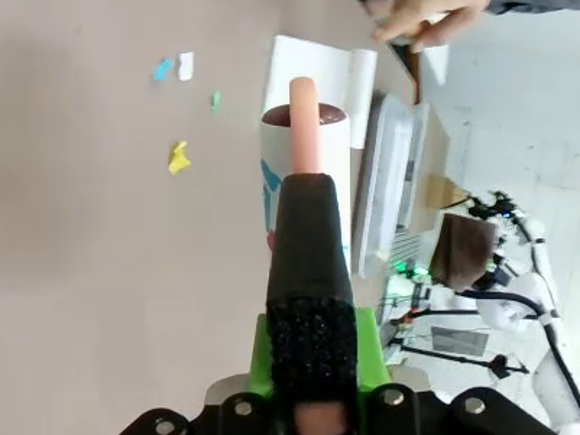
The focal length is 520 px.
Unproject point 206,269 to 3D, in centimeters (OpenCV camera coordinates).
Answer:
(-7.9, 4.9, 48.2)

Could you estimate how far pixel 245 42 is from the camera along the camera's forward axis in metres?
0.471

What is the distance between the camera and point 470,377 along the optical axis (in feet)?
12.152

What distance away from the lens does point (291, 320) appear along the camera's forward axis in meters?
0.110

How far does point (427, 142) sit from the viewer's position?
94.17 inches

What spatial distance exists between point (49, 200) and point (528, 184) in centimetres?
401.7

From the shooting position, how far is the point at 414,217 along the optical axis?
8.053 ft

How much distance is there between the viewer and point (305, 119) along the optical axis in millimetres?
179

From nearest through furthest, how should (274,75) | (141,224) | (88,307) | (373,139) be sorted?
(88,307) → (141,224) → (274,75) → (373,139)

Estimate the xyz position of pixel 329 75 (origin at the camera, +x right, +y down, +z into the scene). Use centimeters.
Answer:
(4.1, -15.2, 54.2)

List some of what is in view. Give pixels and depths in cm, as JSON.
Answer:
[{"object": "table", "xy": [91, 169], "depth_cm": 32.1}, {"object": "scraps", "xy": [178, 156], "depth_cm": 40.6}]

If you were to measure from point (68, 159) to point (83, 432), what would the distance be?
0.200m

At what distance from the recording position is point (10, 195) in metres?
0.263

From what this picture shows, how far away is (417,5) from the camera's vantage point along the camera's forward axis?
1.485 feet

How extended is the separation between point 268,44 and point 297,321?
0.452m

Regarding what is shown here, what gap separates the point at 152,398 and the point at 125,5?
317mm

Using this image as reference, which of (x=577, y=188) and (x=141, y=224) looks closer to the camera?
(x=141, y=224)

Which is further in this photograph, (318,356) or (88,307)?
(88,307)
